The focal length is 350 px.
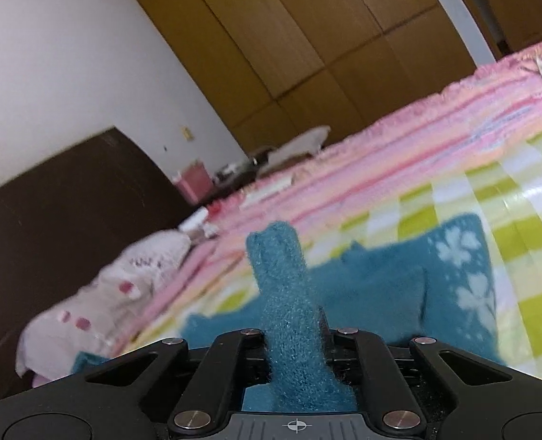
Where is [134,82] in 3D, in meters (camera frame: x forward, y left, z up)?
(1.897, 0.815, 0.811)

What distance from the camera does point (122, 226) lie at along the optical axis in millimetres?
1316

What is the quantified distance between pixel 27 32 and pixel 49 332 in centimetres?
158.9

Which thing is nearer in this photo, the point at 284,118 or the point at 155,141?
the point at 155,141

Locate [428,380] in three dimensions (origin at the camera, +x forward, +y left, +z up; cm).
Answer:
(7.0, -3.5, -3.7)

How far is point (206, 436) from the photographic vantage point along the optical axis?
0.053 meters

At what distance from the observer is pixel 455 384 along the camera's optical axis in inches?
2.35

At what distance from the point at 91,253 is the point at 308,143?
3.226 ft

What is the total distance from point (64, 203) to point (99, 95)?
0.767 m

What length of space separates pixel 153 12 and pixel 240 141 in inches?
47.25

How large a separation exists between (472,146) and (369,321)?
0.413 meters

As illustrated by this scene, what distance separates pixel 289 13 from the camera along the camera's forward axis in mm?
1955

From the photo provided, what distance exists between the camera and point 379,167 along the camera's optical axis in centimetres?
74.2

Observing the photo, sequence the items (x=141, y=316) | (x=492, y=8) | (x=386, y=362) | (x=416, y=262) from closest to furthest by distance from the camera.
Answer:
(x=386, y=362), (x=416, y=262), (x=141, y=316), (x=492, y=8)

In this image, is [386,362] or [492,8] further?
[492,8]

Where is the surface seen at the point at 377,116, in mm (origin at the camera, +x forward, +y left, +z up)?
(2113, -662, 654)

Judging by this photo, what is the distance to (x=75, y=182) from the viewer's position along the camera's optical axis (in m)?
1.256

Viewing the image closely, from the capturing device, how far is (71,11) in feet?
5.340

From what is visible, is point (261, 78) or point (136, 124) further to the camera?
point (261, 78)

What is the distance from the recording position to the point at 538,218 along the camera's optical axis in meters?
0.277

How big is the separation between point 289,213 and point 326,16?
1.627 m

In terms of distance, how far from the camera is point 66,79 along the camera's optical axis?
1.487 meters

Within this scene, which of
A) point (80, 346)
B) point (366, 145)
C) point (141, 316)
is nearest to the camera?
point (80, 346)
